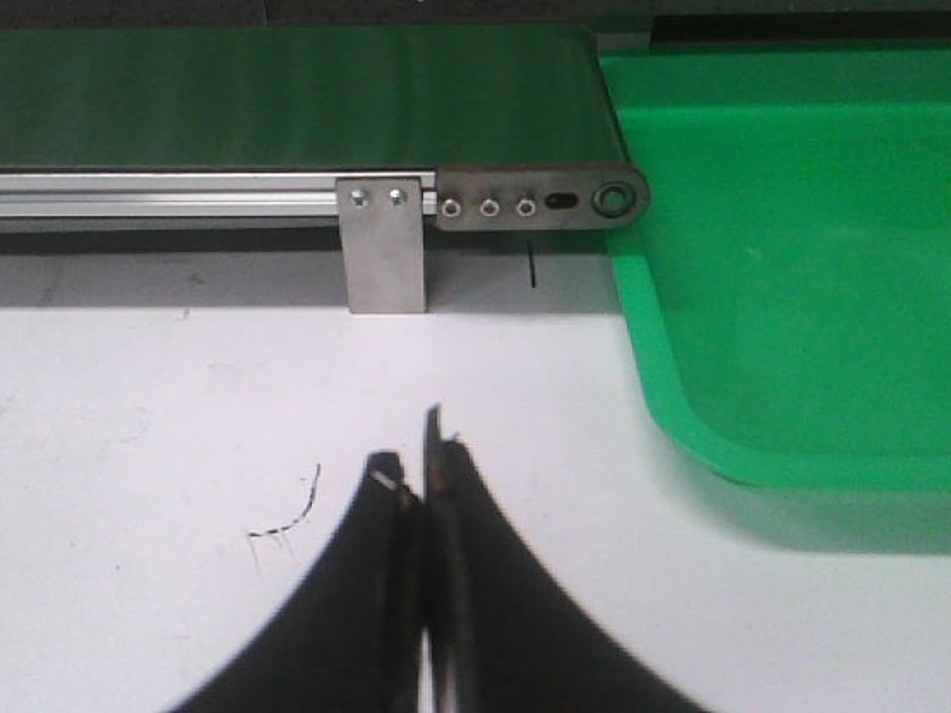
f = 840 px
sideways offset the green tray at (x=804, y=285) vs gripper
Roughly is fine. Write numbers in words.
right by one hundred sixty-nine millimetres
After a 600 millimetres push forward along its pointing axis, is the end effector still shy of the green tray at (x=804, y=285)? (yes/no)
no
